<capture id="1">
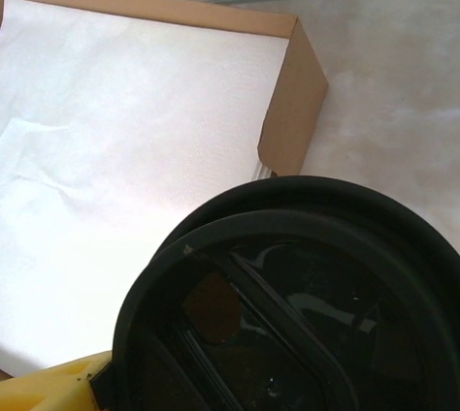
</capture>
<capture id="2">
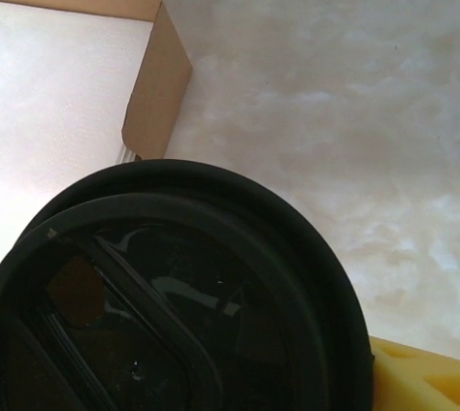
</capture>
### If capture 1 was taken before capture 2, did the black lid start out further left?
no

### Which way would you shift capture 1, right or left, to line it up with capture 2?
left

